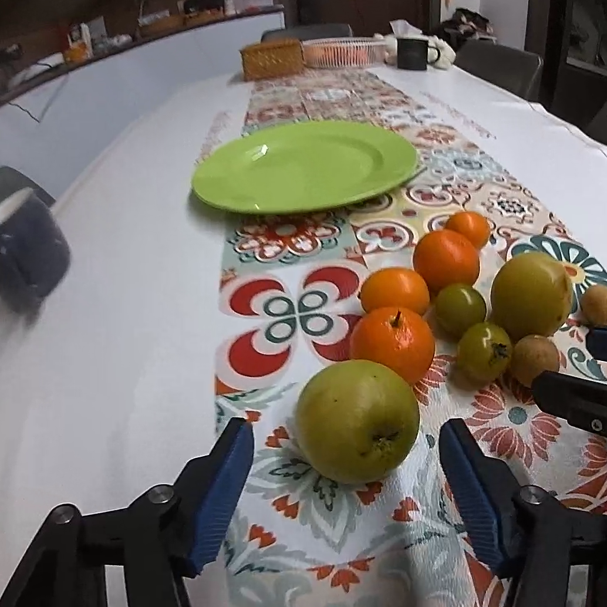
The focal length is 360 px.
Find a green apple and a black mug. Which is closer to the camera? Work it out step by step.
Green apple: pixel (354, 414), depth ≈ 12.3 cm
Black mug: pixel (413, 48), depth ≈ 71.4 cm
Compare the depths: 12.3 < 71.4
Answer: green apple
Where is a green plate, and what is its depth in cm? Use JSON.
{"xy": [309, 164], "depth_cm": 33.4}
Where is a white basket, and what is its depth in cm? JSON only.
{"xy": [321, 53], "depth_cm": 76.4}
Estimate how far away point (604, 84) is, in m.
1.402
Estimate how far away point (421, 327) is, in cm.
16.3
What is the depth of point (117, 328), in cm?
21.2
